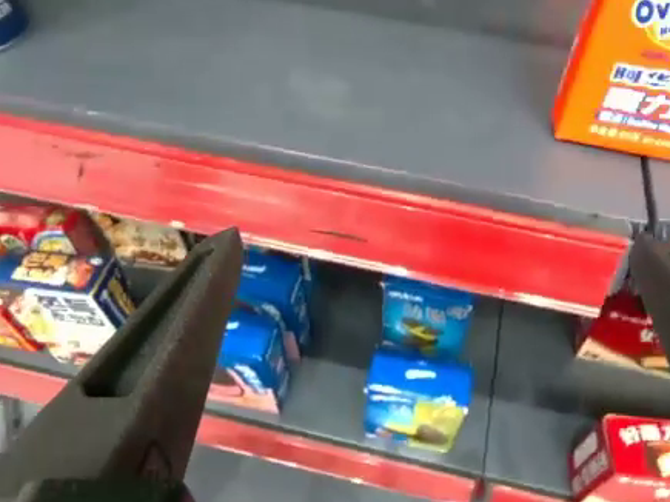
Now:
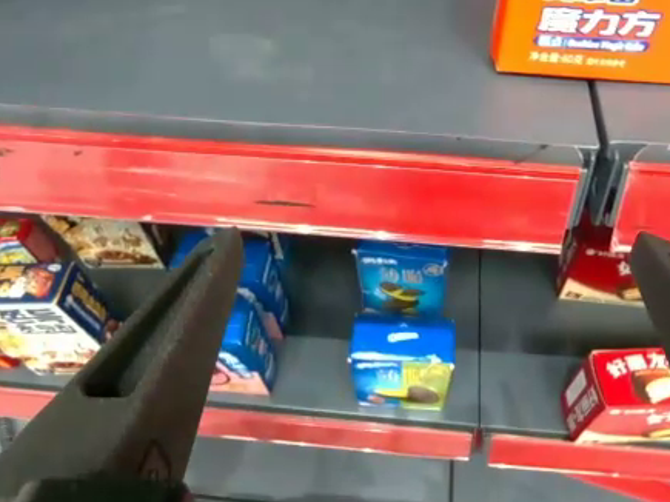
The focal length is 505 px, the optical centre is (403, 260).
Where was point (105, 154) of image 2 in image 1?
[177, 168]
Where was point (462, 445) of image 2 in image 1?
[463, 492]
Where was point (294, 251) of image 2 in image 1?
[323, 276]
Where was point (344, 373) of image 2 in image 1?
[356, 402]
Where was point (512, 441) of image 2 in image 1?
[513, 494]
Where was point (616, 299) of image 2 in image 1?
[634, 365]
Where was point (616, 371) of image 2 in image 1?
[629, 439]
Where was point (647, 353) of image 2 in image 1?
[662, 424]
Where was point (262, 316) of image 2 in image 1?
[284, 335]
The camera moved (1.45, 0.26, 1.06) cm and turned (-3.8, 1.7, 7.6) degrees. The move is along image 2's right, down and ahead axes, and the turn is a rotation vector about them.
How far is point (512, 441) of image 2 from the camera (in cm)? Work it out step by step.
Same point in image 1: (513, 494)
Lens distortion: small
Without the rotation = (513, 494) rotated by (3.8, -1.7, -7.6) degrees = (521, 438)
Parallax in x = 521 - 512 = 9 px, too small to triangulate
Depth ≈ 56.3 cm
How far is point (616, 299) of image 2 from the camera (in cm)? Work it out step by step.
Same point in image 1: (634, 365)
Lens distortion: small
Without the rotation = (634, 365) rotated by (3.8, -1.7, -7.6) degrees = (623, 300)
Parallax in x = 623 - 616 = 7 px, too small to triangulate
Depth ≈ 63.4 cm
